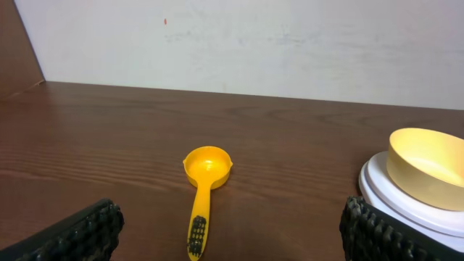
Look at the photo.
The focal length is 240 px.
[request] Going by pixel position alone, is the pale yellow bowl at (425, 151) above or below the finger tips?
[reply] Above.
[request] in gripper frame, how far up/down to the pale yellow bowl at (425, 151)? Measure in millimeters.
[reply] Down by 96mm.
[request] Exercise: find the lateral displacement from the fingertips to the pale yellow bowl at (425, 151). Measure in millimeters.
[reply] Right by 266mm.
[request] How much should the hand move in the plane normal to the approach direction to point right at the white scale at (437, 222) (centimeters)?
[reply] Right by 21.9cm, then down by 12.7cm.
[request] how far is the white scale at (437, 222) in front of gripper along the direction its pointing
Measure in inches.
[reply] 4.4in.
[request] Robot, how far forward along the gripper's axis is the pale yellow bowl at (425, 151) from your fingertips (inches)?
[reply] 8.2in.
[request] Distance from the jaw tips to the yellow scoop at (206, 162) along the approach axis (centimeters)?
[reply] 22.2cm.
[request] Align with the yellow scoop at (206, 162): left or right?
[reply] Left.
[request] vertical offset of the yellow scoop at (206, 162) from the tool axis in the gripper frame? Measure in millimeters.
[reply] Down by 123mm.
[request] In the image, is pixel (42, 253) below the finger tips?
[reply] Yes.
